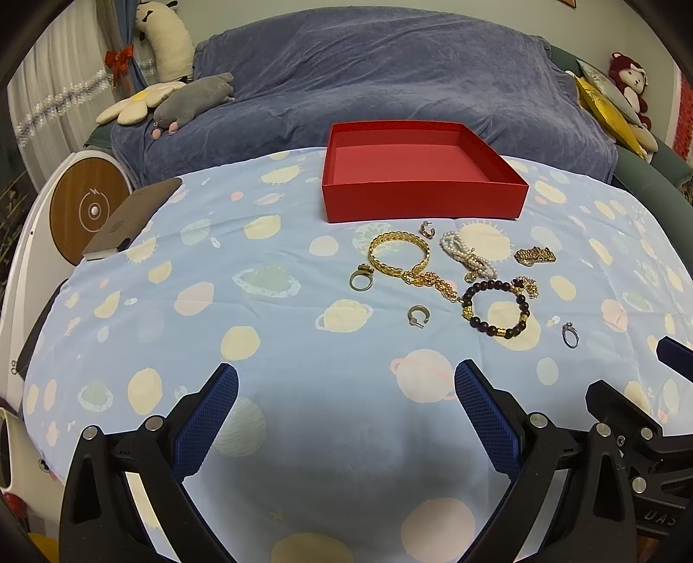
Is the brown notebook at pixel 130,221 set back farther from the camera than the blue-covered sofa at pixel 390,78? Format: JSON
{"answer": false}
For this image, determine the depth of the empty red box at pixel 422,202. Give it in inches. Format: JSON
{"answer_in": 10.6}
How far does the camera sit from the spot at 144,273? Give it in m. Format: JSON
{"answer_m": 0.270}
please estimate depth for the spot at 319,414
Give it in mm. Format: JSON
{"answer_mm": 166}
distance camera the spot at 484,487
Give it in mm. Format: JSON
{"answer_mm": 120}
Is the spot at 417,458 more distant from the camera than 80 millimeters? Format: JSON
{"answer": true}
